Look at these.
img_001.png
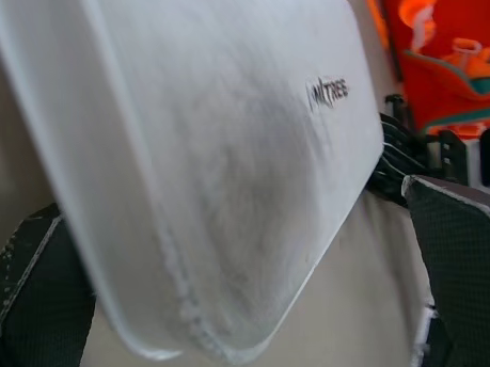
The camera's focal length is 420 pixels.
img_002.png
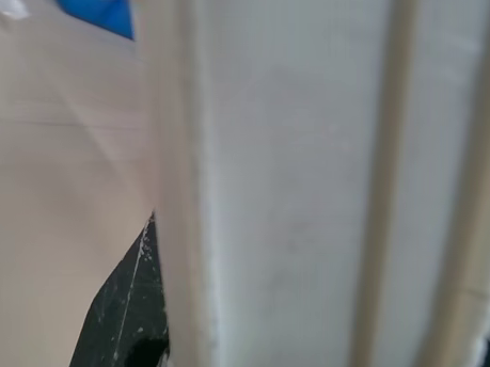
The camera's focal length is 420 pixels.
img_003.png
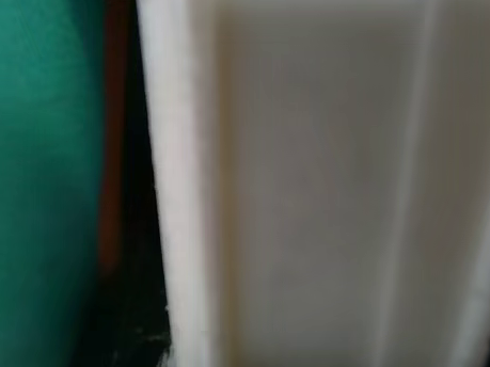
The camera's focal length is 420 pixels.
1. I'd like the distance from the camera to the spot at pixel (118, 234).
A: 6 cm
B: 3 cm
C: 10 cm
A
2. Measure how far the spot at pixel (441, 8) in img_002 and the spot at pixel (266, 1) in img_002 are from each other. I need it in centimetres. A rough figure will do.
2 cm
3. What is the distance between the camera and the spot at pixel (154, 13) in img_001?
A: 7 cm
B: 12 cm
A
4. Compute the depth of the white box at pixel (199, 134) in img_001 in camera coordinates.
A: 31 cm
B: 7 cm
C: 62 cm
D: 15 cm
B
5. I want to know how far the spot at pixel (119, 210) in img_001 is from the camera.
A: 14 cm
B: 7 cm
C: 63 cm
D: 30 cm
B
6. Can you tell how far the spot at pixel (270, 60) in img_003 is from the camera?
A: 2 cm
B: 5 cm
B
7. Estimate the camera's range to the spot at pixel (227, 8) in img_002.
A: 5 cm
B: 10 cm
A
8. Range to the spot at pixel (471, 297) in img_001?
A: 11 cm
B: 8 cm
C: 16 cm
B
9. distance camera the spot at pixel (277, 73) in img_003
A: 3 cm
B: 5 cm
B
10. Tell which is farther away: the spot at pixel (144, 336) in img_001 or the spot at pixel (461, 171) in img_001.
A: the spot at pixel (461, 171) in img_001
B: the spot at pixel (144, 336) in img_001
A
